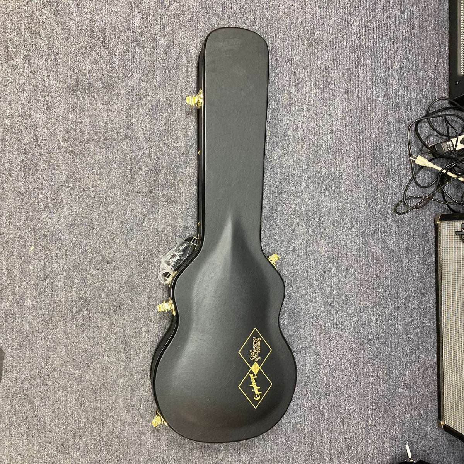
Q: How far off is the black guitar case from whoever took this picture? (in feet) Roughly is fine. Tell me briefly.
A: 4 feet.
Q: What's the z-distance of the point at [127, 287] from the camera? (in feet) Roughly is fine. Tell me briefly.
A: Looks like 5 feet.
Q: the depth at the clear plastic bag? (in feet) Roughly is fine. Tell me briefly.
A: Approximately 5 feet.
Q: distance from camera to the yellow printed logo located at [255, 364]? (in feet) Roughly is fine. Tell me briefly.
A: 5 feet from the camera.
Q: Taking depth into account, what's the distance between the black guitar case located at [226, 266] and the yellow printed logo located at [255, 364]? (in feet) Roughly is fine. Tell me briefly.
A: About 1 foot apart.
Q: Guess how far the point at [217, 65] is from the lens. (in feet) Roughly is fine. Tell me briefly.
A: Maybe 4 feet.
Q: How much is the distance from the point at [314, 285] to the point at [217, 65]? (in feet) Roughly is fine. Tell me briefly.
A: I'd say 2 feet.
